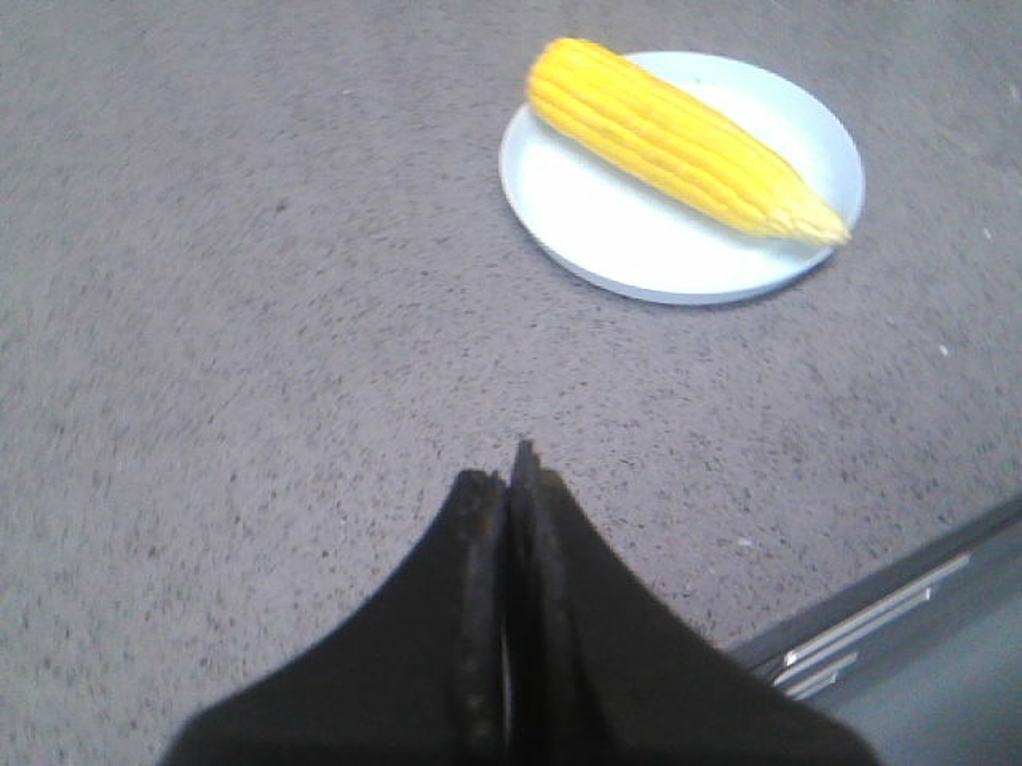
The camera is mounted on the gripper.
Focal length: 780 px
The camera is separated from the corn by 38 centimeters.
A gripper closing on the corn needs an opening of about 4 centimeters.
The physical length of the corn comes to roughly 18 centimeters.
